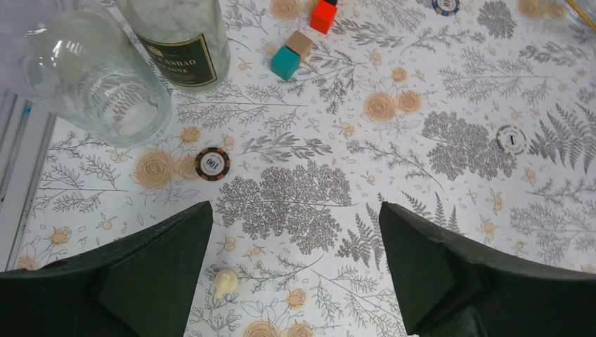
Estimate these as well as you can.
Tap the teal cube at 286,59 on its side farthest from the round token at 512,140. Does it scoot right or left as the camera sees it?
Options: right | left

right

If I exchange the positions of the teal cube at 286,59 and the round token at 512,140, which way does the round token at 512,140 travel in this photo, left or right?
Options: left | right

left

